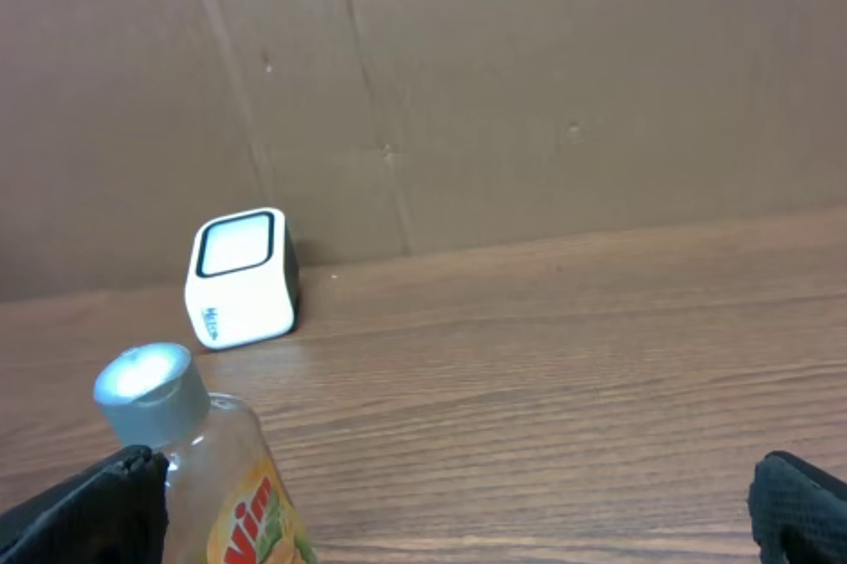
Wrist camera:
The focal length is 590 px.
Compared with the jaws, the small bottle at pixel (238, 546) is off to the left.
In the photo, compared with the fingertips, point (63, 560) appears lower.
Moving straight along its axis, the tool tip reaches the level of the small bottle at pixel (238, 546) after 7.8 centimetres.
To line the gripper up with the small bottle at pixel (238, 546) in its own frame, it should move 8.6 centimetres to the left and 11.2 centimetres down.
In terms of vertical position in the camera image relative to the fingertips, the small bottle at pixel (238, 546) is further down.
